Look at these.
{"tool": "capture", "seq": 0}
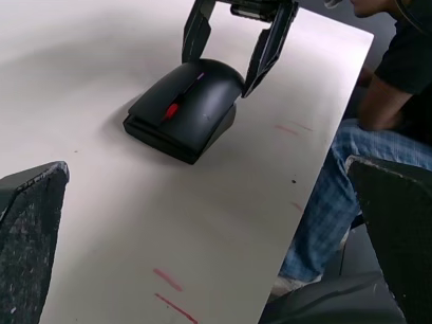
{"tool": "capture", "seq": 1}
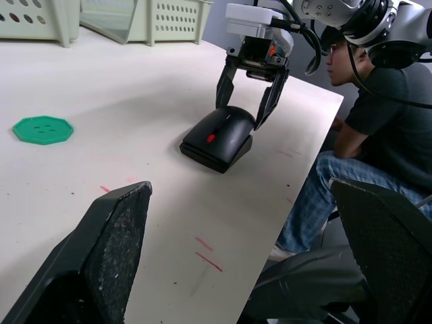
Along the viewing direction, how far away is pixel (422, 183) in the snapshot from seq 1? It's about 84.1 cm away.
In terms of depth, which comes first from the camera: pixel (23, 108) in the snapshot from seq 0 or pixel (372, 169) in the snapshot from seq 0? The closer one is pixel (372, 169) in the snapshot from seq 0.
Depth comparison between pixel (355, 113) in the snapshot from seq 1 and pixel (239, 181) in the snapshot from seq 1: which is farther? Farther: pixel (355, 113) in the snapshot from seq 1
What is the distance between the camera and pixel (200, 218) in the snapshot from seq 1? 20.6 cm from the camera.
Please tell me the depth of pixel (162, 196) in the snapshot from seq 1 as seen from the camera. 21.4 cm, roughly.
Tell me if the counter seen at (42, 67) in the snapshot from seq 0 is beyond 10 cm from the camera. Yes.
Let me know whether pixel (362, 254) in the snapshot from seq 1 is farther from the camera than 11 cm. No.
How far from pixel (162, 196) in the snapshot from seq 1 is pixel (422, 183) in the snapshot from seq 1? Roughly 94.5 cm.
